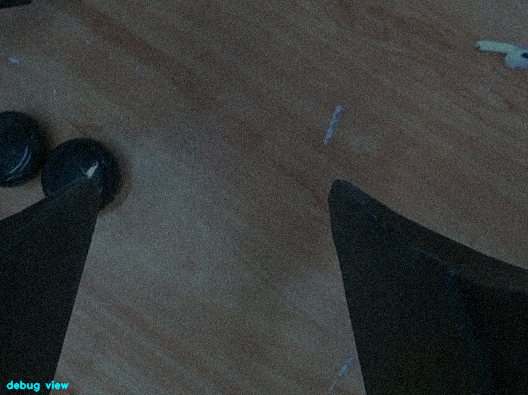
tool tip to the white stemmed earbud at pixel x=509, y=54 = 22.2 centimeters
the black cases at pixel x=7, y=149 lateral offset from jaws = left 13.3 centimeters
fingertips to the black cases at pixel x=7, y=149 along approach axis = 8.9 centimeters
